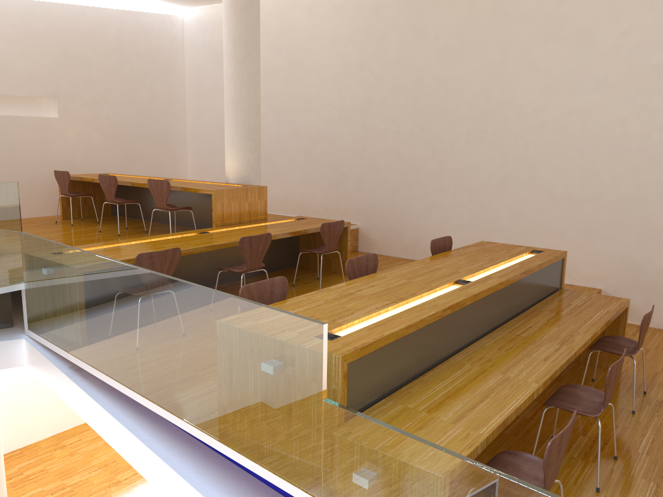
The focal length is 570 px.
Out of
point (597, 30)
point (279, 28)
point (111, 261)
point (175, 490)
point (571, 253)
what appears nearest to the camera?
point (175, 490)

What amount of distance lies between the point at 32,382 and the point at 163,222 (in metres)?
3.17

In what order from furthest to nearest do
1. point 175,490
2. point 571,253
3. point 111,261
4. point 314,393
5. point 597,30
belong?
point 571,253
point 597,30
point 111,261
point 175,490
point 314,393

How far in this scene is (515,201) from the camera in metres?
6.51

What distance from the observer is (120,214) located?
824cm

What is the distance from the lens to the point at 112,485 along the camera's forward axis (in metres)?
7.44

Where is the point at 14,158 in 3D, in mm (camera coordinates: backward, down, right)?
(-7725, -1207, -4264)

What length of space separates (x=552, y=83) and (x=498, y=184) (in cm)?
122

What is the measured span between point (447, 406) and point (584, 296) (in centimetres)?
252

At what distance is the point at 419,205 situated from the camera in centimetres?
728

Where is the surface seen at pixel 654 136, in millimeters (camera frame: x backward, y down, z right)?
(-5576, -1091, 3141)

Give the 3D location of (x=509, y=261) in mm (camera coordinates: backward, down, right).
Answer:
(-4479, 104, 1391)

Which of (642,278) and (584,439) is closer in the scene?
(584,439)

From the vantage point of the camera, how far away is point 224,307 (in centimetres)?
270

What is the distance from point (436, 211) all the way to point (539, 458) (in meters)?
4.77

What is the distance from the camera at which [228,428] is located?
9.17 ft

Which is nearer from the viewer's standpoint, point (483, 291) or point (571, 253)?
point (483, 291)

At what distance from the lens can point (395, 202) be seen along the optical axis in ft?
24.6

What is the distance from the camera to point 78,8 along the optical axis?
815 cm

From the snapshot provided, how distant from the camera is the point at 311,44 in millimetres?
7989

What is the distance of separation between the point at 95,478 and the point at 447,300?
6.35 m

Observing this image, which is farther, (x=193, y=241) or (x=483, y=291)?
(x=193, y=241)

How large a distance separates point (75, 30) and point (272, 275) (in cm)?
484
